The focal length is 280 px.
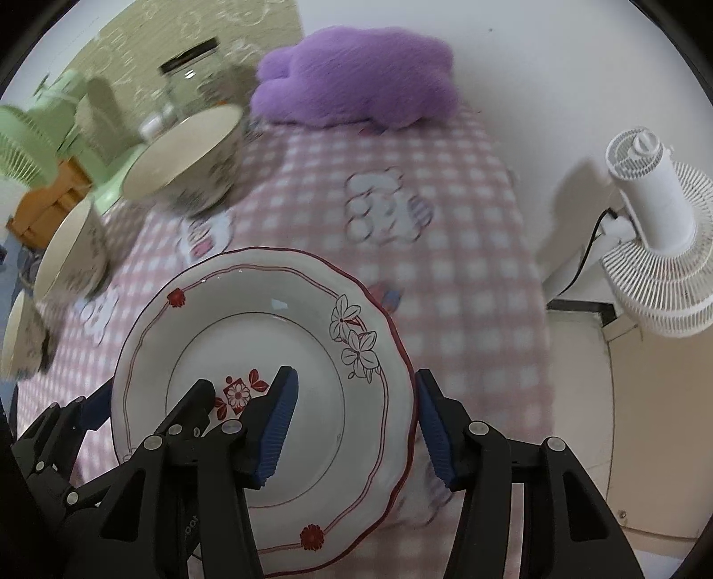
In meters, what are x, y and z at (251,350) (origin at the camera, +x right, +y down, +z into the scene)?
(-0.060, 0.026, 0.150)

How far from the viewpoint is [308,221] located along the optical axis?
0.196 metres

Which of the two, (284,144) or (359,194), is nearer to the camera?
(359,194)

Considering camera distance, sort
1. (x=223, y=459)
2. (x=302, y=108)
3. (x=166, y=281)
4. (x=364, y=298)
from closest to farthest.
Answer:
(x=223, y=459)
(x=364, y=298)
(x=166, y=281)
(x=302, y=108)

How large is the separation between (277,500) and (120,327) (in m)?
0.202

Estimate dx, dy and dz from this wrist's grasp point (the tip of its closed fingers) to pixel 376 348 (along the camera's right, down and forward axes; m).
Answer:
(0.009, -0.017, -0.008)

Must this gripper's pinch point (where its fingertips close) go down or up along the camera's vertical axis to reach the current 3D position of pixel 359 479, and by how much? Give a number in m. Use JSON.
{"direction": "down", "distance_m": 0.038}

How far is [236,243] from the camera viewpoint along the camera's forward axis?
197 millimetres

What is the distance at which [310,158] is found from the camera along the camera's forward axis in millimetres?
229

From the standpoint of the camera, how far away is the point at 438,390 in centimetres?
10.0

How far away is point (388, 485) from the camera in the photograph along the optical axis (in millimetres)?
92

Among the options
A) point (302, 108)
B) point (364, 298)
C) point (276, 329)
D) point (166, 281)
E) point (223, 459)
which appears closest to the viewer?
point (223, 459)

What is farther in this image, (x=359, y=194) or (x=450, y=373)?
(x=359, y=194)

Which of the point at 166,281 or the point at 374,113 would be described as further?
the point at 374,113

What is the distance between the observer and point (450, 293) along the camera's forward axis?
0.530 ft

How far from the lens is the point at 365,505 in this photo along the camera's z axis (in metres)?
0.090

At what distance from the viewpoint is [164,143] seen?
0.617ft

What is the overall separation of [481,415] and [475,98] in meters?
0.382

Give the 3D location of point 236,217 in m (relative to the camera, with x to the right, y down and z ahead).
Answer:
(-0.099, -0.075, 0.209)

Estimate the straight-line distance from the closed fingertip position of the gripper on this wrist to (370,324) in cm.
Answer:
2.9

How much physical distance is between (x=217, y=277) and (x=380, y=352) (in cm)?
10.4

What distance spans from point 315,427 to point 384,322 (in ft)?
0.210

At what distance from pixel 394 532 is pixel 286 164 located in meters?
0.296

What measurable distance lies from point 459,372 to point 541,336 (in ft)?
0.202

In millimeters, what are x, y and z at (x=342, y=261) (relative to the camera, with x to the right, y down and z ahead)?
(-7, -29, 179)

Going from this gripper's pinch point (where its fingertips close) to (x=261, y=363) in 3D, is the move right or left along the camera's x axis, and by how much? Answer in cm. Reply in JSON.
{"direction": "left", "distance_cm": 5.3}

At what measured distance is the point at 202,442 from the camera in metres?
0.066
